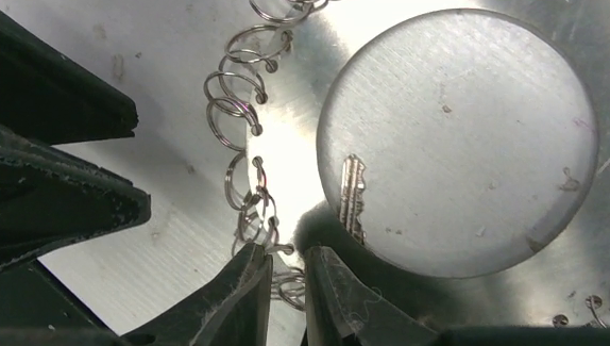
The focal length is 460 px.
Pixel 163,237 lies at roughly 20 centimeters from the camera.
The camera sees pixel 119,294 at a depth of 21 centimeters.
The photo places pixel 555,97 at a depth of 14 centimeters.
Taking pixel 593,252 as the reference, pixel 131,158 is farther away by 5 centimeters.
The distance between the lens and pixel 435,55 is 15 centimeters.
